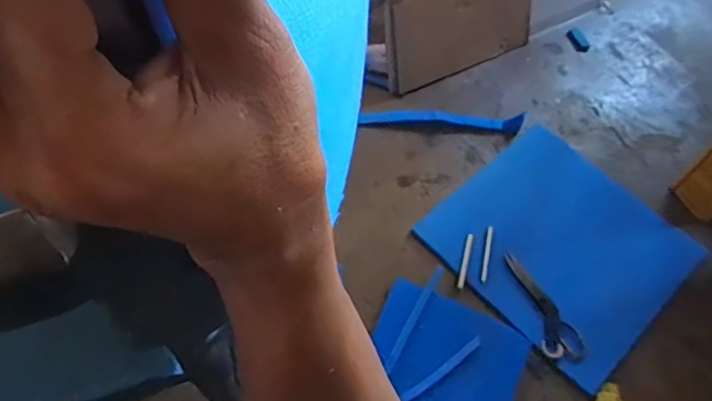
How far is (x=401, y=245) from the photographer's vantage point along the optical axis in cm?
110.6

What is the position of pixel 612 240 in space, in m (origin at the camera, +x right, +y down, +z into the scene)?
(0.529, 0.082, 1.139)

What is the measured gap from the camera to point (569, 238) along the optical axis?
44.32 inches

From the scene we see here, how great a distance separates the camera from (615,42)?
4.870 ft

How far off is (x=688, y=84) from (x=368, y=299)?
3.481 feet

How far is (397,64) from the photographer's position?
1268 millimetres

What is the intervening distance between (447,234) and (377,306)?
20.6 centimetres

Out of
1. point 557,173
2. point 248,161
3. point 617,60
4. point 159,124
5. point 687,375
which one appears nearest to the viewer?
point 159,124

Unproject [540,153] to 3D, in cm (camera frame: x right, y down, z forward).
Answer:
(41.3, -10.6, 123.7)

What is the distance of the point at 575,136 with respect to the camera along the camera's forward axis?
4.242ft

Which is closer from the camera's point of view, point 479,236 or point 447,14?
point 479,236

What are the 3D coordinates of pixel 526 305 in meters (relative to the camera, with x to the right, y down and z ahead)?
(0.316, 0.195, 1.027)

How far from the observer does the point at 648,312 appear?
3.508 feet

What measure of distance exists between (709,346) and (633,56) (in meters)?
0.785

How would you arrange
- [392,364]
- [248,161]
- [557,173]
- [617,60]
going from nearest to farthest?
[248,161]
[392,364]
[557,173]
[617,60]

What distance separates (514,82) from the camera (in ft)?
4.459

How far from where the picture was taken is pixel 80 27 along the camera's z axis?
11.7 cm

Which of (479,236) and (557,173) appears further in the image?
(557,173)

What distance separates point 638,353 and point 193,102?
1126mm

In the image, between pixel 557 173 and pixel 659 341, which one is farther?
pixel 557 173

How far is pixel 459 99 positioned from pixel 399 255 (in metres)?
0.466

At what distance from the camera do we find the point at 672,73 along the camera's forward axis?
1467 mm

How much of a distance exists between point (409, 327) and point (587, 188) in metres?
0.528
